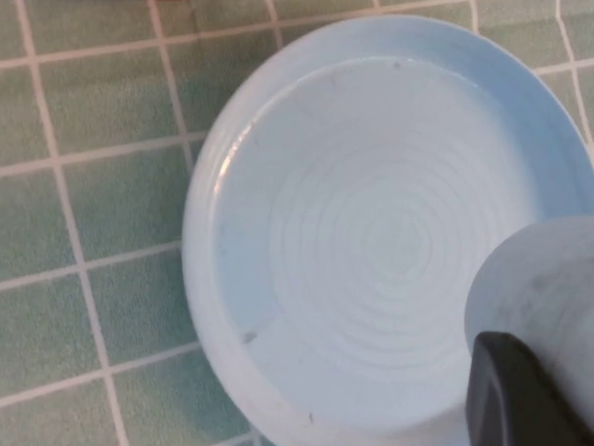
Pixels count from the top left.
the plate at <376, 232> distance from viewpoint (inches): 11.1
range the spot at <315, 165> to the plate at <376, 232> (inches): 1.7
the spot at <322, 242> depth (inches): 10.8
3D dist the spot at <384, 63> to the spot at <422, 86> (inches): 0.9
depth at the spot at <445, 155> (inches): 11.7
more remote of the spot at <315, 165> and the spot at <579, 59>: spot at <579, 59>
the spot at <384, 63> depth value (inches): 11.5
